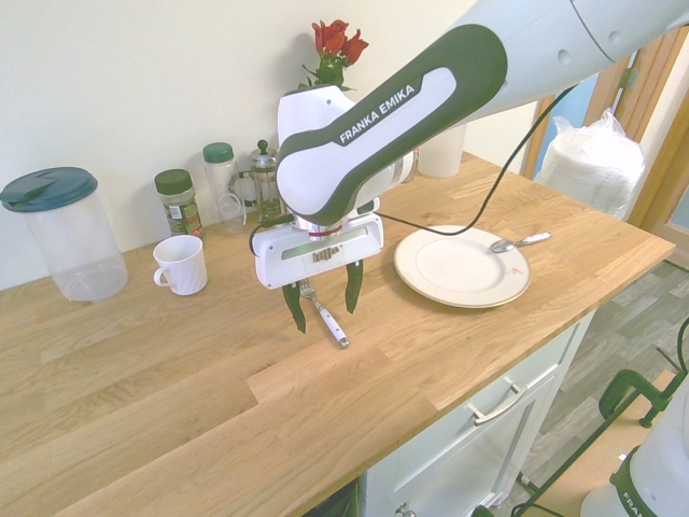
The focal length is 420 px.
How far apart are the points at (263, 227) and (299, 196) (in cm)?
15.3
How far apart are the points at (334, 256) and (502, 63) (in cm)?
36.6
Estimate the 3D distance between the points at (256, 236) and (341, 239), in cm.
12.7
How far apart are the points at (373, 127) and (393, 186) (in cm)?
14.2
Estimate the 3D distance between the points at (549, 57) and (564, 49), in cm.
1.1
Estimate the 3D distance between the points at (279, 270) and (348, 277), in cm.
12.9
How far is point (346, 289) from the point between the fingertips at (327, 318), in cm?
5.6
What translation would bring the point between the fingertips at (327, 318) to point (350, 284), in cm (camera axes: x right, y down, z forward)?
3.6, -5.5, -1.6
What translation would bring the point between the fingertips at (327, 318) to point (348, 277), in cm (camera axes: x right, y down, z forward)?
3.3, -6.7, -1.7
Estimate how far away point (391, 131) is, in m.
0.36
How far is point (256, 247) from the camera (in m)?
0.57
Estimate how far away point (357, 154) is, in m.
0.38
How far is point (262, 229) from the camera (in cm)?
56.2
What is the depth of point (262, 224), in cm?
56.0
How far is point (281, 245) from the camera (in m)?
0.57
